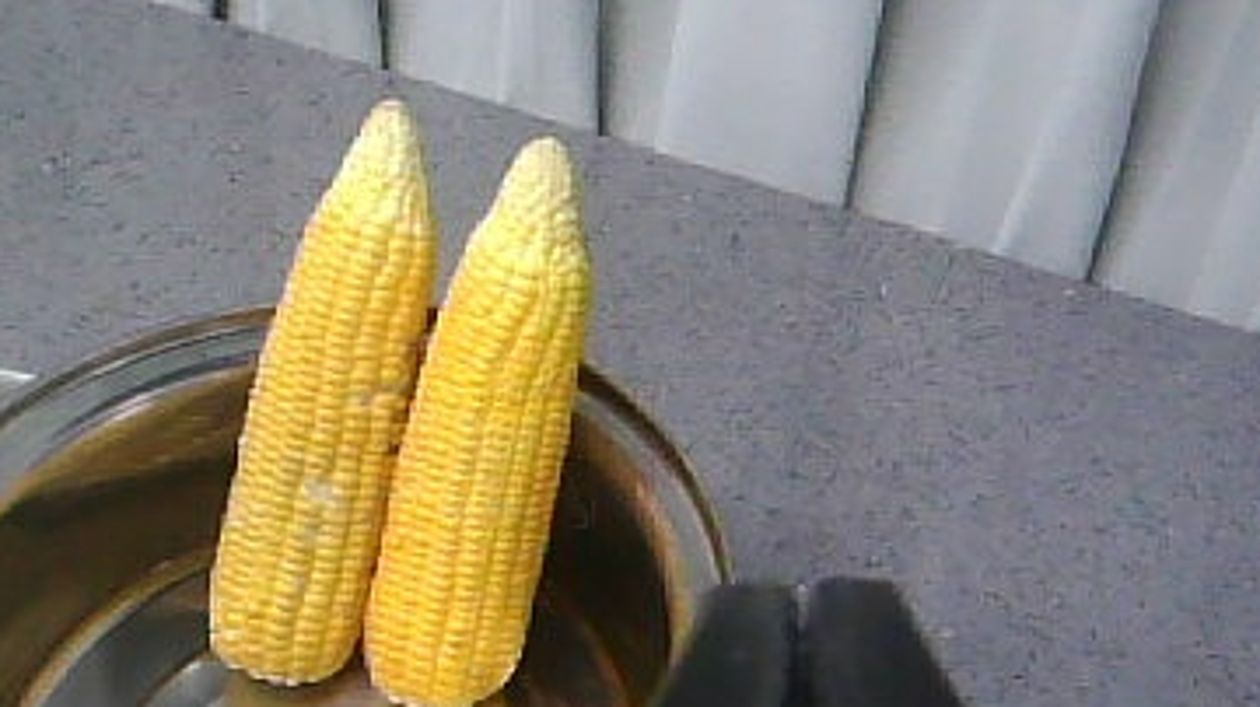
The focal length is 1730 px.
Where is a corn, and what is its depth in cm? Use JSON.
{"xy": [337, 365], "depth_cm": 51.1}
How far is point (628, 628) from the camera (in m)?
0.55
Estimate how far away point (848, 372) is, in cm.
75.1
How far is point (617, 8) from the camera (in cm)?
82.0
